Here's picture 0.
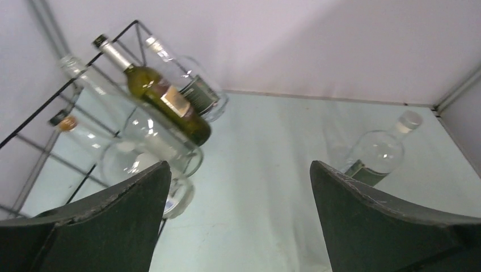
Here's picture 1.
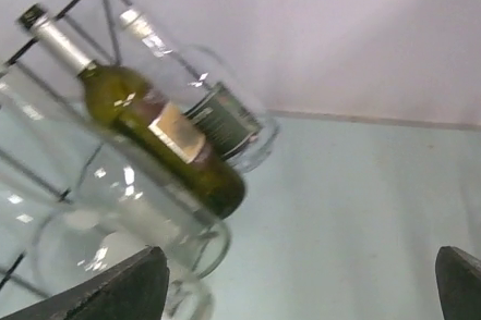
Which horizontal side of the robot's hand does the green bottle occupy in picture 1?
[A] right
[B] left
B
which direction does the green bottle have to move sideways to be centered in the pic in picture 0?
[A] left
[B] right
B
